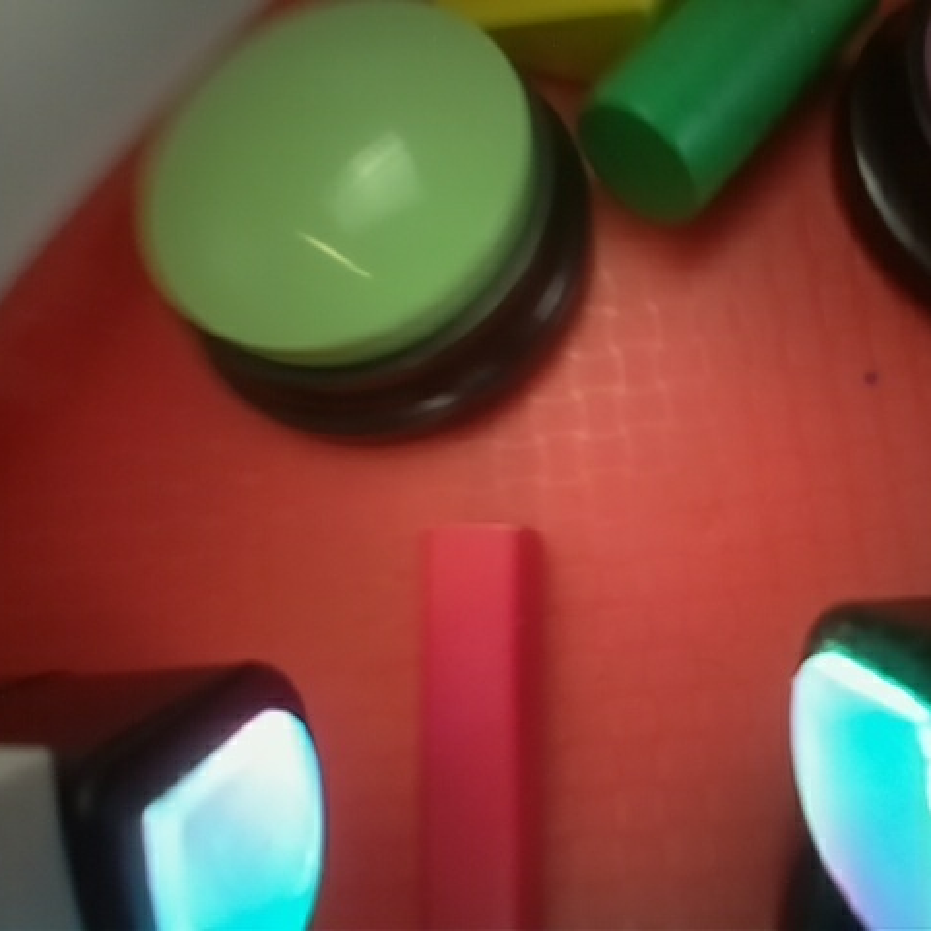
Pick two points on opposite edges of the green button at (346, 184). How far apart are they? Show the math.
Actual size: about 6.8 cm
Edge pixels: (202, 329), (490, 41)
Apparent size = sqrt((490 - 202)^2 + (329 - 41)^2) = 407 px
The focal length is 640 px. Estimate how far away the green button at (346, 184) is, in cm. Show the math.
Distance = focal length * actual size / apparent size = 640 * 6.8 / 407 = 10.7 cm
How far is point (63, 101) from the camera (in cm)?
11.9
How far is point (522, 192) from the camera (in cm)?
10.3
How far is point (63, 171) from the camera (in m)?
0.13
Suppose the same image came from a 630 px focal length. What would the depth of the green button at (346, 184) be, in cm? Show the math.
Distance = focal length * actual size / apparent size = 630 * 6.8 / 407 = 10.5 cm
